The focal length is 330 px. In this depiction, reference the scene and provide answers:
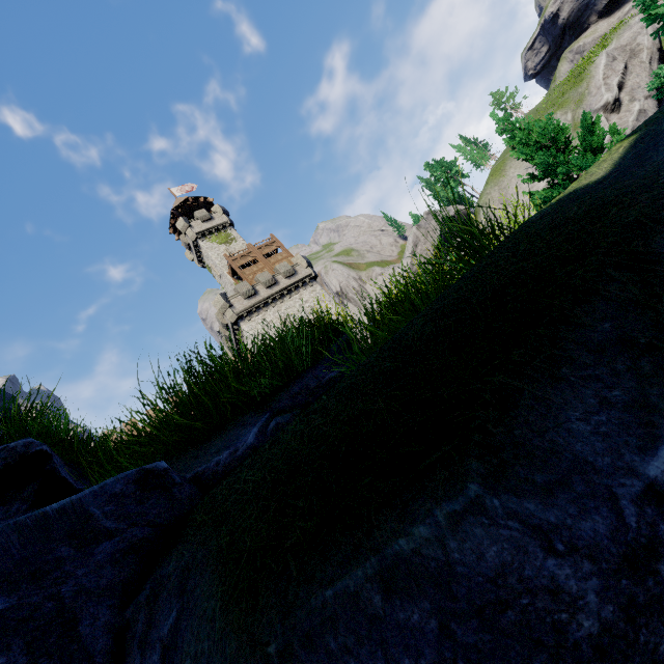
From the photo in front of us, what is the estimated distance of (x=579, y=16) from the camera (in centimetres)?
5806

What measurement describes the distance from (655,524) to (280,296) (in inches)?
1404

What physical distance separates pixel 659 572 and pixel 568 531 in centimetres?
15

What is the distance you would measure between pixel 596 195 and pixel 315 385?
2.68 metres

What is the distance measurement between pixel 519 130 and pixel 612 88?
99.0ft

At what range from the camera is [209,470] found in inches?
106

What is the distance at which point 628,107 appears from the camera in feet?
103

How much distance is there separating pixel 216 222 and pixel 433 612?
48210 millimetres

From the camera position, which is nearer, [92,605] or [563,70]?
[92,605]

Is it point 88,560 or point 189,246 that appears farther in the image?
point 189,246

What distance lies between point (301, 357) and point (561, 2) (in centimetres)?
8892

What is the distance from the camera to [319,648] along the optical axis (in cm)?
84

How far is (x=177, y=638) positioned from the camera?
133 centimetres

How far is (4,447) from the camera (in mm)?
3141

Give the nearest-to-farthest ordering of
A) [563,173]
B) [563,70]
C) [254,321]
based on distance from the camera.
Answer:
1. [563,173]
2. [254,321]
3. [563,70]

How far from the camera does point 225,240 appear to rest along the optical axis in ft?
141

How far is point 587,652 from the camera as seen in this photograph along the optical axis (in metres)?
0.64

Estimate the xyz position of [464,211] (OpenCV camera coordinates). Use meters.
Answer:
(17.46, -15.95, 43.81)

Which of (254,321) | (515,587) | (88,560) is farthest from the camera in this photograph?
(254,321)

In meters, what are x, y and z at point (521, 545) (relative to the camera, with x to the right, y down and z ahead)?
(0.43, 0.48, 0.75)

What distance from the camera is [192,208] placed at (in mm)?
49375

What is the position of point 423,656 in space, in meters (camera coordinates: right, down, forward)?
(0.20, 0.72, 0.74)

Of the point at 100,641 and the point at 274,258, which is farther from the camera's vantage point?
the point at 274,258
